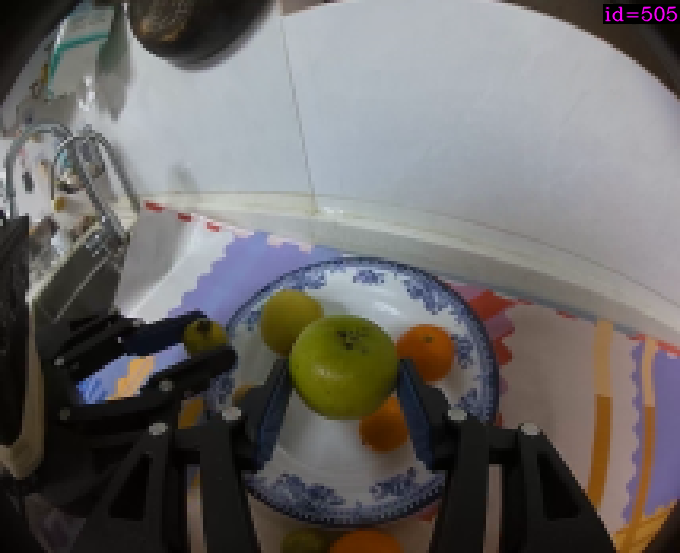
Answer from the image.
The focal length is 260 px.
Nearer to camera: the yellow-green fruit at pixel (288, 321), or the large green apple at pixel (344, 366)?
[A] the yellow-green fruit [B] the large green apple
B
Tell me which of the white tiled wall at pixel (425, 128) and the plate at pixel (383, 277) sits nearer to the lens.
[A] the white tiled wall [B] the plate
A
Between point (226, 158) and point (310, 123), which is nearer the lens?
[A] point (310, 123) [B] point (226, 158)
A
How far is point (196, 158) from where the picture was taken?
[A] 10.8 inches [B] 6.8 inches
A
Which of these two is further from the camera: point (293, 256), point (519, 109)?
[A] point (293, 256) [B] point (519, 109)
A
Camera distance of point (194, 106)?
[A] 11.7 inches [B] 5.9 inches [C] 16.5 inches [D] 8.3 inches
D
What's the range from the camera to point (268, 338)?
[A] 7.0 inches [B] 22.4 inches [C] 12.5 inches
A
